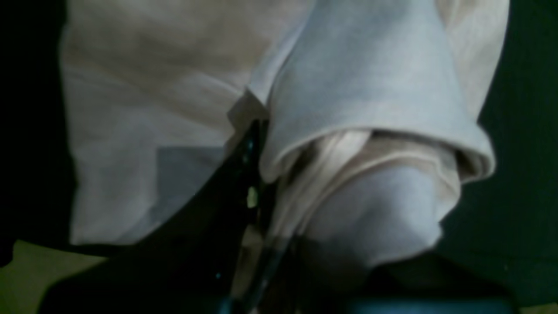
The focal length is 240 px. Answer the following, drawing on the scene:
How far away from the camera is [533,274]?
0.680 ft

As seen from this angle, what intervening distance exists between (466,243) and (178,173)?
225mm

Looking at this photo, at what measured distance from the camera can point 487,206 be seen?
185mm

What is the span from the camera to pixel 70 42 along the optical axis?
0.433 ft

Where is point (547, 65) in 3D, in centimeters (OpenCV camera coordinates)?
(18.8, -6.5, 16.3)

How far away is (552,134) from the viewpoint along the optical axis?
17.7cm

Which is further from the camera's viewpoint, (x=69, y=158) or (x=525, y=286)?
(x=525, y=286)

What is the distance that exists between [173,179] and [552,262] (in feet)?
1.062

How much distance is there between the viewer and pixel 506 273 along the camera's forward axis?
0.203 meters

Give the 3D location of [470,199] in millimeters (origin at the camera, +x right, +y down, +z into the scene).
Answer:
(146, 32, 181)

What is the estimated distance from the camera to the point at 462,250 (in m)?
0.191

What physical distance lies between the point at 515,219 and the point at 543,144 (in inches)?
2.45

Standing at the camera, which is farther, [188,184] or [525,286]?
[525,286]

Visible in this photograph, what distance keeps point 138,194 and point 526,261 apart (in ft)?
1.030

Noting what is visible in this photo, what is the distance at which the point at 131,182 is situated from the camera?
0.146 metres

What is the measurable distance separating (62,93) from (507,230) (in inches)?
13.13

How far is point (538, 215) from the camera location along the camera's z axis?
193mm

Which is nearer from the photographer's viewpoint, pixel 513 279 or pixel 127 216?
pixel 127 216

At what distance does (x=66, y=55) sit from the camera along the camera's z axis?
0.441 ft

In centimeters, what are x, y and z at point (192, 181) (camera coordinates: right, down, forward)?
(-5.4, 1.5, 14.8)

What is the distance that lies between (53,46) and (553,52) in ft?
1.051
